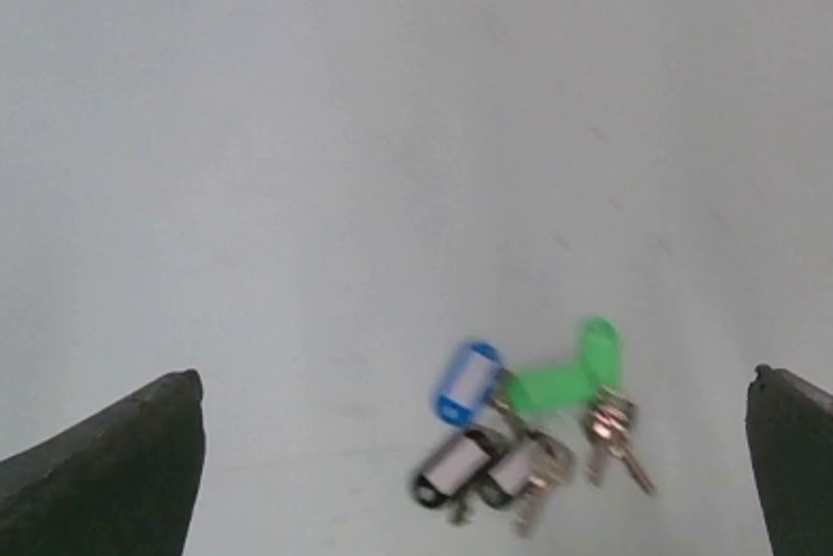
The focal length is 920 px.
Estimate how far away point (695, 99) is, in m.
0.624
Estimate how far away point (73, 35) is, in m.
0.509
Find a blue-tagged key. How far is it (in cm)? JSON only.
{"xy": [476, 365], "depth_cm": 48.4}
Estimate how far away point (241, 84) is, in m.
0.527
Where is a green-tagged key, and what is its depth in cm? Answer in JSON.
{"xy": [601, 356], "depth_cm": 51.0}
